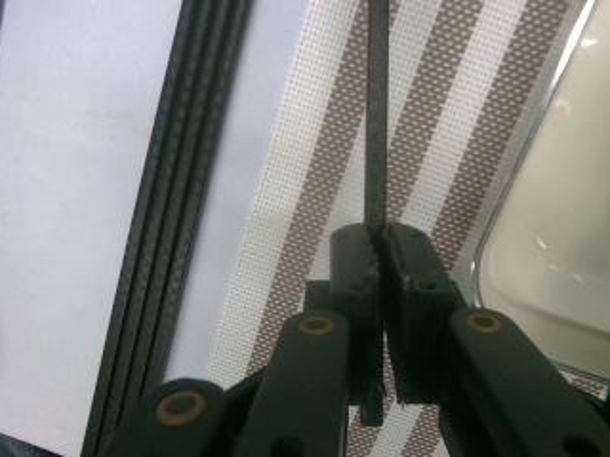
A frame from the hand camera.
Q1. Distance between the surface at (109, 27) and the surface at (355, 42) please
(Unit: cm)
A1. Around 7.7 cm.

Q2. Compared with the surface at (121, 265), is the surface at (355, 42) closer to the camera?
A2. Yes.

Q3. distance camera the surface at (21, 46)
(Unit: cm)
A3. The camera is 14.1 cm from the surface at (21, 46).

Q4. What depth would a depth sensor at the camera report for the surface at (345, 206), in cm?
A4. About 13.8 cm.

